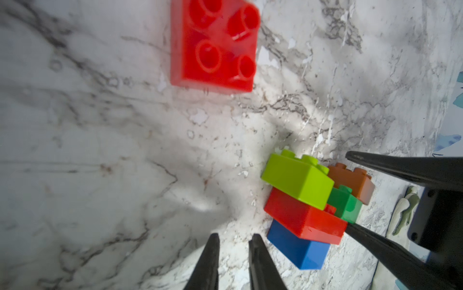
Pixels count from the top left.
- For someone behind the camera facing the same way, is the square red plastic brick seen at x=307, y=221 on their right-hand side?
- Yes.
- In a selfie-style mirrored version of this photo, is the square red plastic brick seen at x=307, y=221 on the left side?
- Yes.
